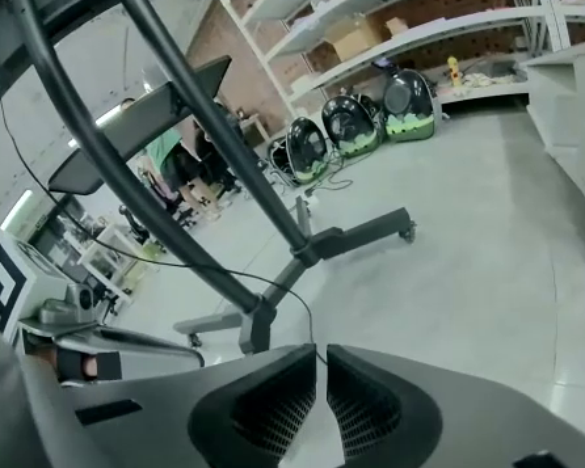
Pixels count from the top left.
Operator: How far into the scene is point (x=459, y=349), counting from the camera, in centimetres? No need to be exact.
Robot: Roughly 24 centimetres.
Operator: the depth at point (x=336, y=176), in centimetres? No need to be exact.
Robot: I'd estimate 120 centimetres.
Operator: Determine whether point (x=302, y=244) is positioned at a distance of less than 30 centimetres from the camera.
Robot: No
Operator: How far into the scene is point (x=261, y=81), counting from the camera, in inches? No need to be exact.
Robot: The camera is 94 inches from point (x=261, y=81).
